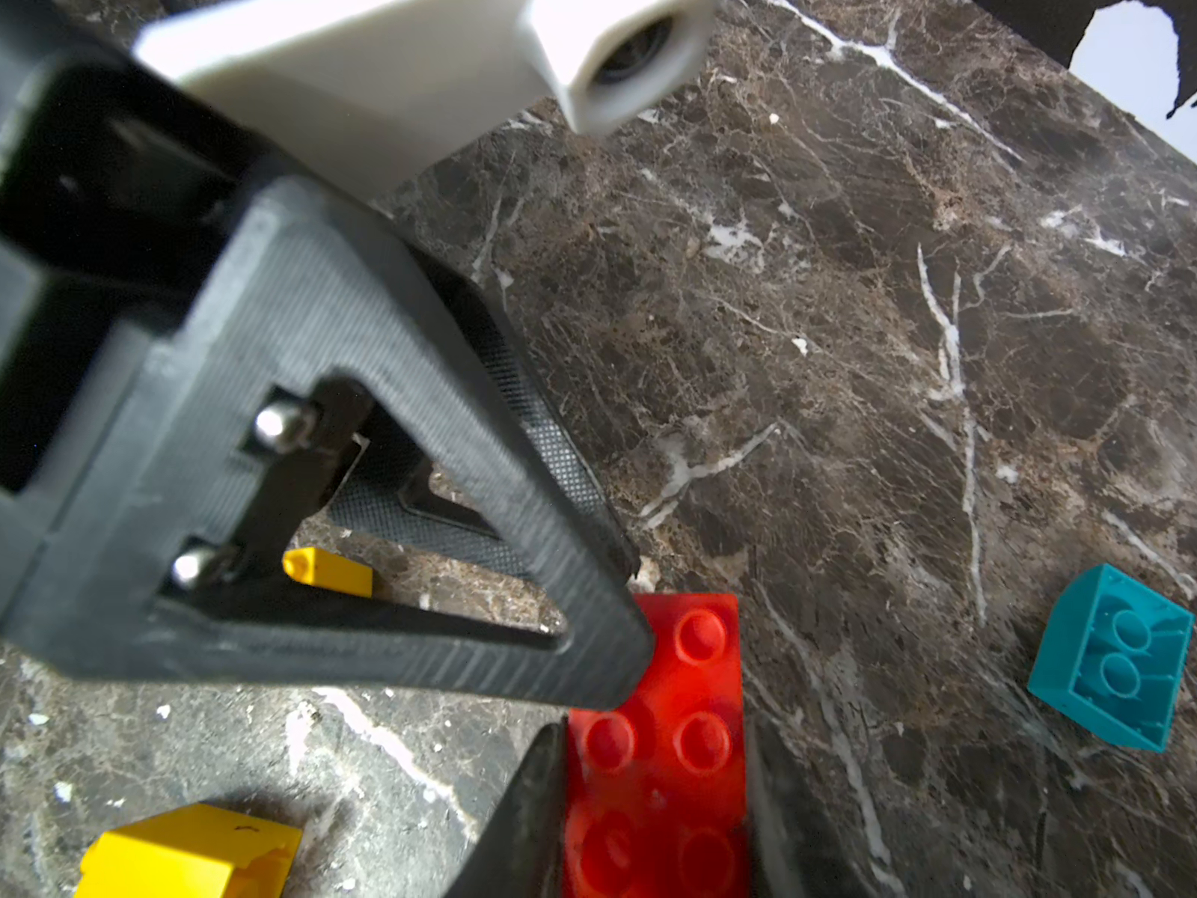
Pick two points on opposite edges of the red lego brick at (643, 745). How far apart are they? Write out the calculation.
Actual size ≈ 3.0 cm
Edge pixels: (570, 745), (744, 745)
Apparent size = 744 − 570 = 174 px
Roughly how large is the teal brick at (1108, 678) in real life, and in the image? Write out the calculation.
Actual size ≈ 5.2 cm
Edge pixels: (1090, 732), (1141, 582)
Apparent size = √((1141 − 1090)² + (732 − 582)²) = 158 px
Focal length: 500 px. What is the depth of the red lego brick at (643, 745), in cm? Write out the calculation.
Distance from the camera = focal length × actual size ÷ apparent size = 500 × 3.0 ÷ 174 = 8.6 cm
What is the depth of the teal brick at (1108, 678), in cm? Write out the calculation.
Distance from the camera = focal length × actual size ÷ apparent size = 500 × 5.2 ÷ 158 = 16.5 cm
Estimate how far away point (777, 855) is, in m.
0.07
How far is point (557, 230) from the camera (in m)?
0.25
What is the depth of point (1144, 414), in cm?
22.7
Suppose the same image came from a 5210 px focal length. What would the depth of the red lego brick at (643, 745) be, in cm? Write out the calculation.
Distance from the camera = focal length × actual size ÷ apparent size = 5210 × 3.0 ÷ 174 = 89.8 cm
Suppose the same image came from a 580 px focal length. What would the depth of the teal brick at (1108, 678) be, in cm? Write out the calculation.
Distance from the camera = focal length × actual size ÷ apparent size = 580 × 5.2 ÷ 158 = 19.1 cm
